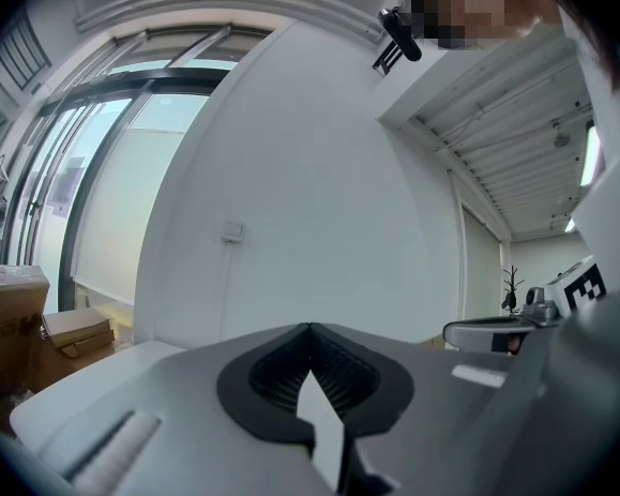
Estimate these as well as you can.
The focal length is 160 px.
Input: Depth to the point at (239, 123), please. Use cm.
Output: 67.9 cm
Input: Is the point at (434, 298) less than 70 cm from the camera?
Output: nope
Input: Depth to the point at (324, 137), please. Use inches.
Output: 33.3 in
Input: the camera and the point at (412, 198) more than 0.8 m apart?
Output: yep
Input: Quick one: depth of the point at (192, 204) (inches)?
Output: 22.7 in
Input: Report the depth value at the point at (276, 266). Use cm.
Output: 67.1 cm
